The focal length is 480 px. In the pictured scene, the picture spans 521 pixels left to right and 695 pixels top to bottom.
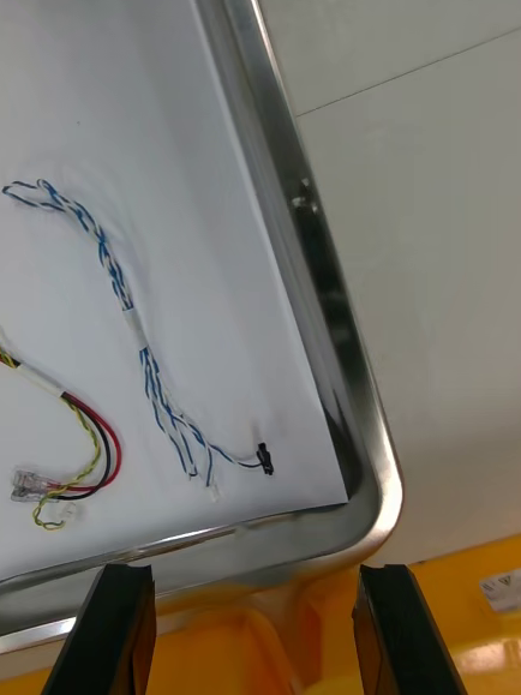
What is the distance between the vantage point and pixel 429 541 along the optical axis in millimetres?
239

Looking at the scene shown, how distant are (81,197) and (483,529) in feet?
0.811

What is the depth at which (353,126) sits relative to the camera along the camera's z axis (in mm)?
193

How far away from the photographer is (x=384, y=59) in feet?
0.612

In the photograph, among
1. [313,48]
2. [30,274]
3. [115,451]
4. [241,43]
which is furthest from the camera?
[115,451]

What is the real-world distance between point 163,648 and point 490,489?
0.613ft

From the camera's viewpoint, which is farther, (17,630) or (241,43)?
(17,630)

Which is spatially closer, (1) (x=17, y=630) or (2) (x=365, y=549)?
(2) (x=365, y=549)

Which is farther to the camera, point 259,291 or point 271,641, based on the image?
point 271,641

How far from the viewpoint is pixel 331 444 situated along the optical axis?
0.221 meters

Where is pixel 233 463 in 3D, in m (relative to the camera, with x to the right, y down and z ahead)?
(-0.013, 0.056, 0.229)

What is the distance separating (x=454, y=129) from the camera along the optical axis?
19.2 centimetres

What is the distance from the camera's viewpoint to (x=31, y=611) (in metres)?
0.232

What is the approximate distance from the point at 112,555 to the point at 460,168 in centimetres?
24.6

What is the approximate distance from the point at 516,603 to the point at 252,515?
11.8cm

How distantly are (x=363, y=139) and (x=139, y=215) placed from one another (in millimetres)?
98

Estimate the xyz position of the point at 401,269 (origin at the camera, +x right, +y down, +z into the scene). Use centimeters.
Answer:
(6.1, -3.4, 20.6)

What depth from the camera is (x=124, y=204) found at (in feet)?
0.663

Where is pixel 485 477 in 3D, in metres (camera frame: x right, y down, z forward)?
(0.109, 0.063, 0.229)

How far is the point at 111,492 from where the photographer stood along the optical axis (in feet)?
0.775

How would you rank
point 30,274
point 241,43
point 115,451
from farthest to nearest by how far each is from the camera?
point 115,451
point 30,274
point 241,43

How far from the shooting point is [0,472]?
0.776 ft

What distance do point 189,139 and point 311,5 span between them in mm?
70
